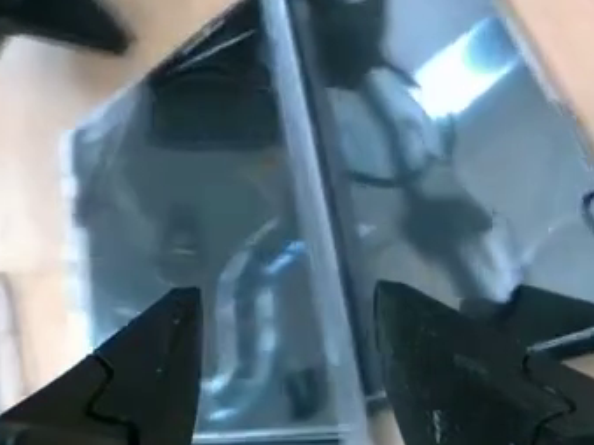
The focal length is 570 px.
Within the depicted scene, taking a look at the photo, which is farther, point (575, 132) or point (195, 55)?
point (195, 55)

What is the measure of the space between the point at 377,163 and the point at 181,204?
0.07 meters

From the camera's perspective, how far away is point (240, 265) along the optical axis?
16.3 centimetres

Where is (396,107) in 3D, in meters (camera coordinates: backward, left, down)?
(-0.137, -0.023, -0.027)

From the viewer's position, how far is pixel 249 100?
16.8 centimetres

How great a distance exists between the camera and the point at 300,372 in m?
0.14

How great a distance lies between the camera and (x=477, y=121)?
0.13 meters

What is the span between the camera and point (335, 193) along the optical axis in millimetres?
144

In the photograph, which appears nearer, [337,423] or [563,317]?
[563,317]

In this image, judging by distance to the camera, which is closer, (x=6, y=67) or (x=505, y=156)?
(x=505, y=156)

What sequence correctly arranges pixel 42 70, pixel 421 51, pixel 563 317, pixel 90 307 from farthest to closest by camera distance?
pixel 42 70 → pixel 90 307 → pixel 421 51 → pixel 563 317

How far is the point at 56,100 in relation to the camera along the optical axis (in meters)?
0.28

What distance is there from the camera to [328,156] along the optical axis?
147 millimetres

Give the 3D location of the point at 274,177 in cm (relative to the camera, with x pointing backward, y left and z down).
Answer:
(-15.8, 0.7, -1.2)

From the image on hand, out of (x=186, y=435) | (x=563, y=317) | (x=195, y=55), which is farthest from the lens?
(x=195, y=55)

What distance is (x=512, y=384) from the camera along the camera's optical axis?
6.9 cm

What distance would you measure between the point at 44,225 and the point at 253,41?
0.16m

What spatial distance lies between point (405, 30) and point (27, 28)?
16.8cm

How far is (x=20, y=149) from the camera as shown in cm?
30.1

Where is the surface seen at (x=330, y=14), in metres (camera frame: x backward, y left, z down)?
(-0.155, -0.009, -0.057)

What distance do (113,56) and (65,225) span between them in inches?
3.21

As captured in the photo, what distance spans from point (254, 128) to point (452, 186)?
0.06 metres

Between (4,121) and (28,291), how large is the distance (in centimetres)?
11.2
